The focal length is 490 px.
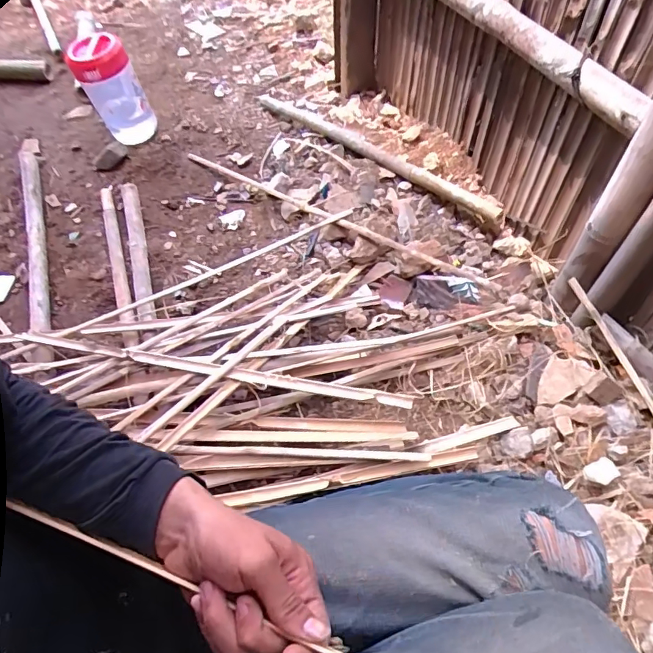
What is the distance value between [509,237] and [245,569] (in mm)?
991

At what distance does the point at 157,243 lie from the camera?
49.54 inches

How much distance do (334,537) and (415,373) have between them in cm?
58.0

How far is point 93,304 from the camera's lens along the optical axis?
1143 millimetres

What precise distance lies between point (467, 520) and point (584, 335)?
66.4 centimetres

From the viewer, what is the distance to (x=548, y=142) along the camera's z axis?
98.8 cm

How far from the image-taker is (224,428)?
884mm

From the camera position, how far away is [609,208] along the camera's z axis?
2.696 feet

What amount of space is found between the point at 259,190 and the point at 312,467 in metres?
0.793

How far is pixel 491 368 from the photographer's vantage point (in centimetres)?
92.1

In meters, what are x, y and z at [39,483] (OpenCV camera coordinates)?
(-0.228, 0.125, 0.387)

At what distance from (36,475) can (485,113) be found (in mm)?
1145

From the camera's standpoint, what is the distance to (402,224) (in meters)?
1.168

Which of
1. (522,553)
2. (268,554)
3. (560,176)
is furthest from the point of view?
(560,176)

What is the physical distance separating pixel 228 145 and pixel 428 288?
0.825 m

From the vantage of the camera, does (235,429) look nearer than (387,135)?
Yes

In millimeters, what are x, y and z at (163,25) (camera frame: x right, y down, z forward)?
(-697, -1290, 2084)

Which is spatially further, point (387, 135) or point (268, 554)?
point (387, 135)

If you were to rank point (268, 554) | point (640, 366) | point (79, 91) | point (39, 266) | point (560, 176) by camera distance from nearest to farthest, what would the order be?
point (268, 554) → point (640, 366) → point (560, 176) → point (39, 266) → point (79, 91)

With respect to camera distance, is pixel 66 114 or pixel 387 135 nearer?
pixel 387 135

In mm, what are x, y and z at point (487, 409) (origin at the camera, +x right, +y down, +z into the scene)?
(298, 153, 900)

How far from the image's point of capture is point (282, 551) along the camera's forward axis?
1.103 ft

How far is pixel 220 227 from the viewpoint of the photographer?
1285mm
